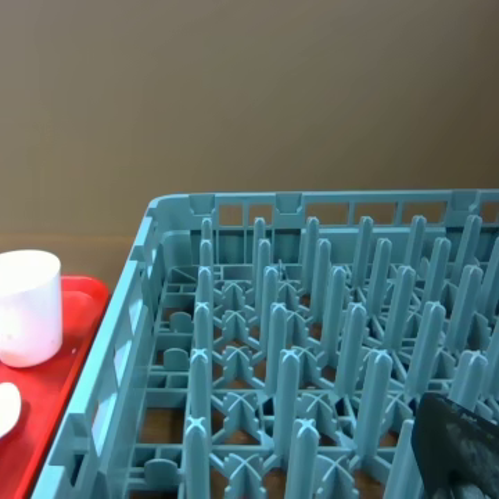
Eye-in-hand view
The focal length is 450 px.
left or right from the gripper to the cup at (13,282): Left.
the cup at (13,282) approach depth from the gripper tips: 25.2 centimetres.
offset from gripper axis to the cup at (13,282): Left 15.5 centimetres / down 10.8 centimetres.
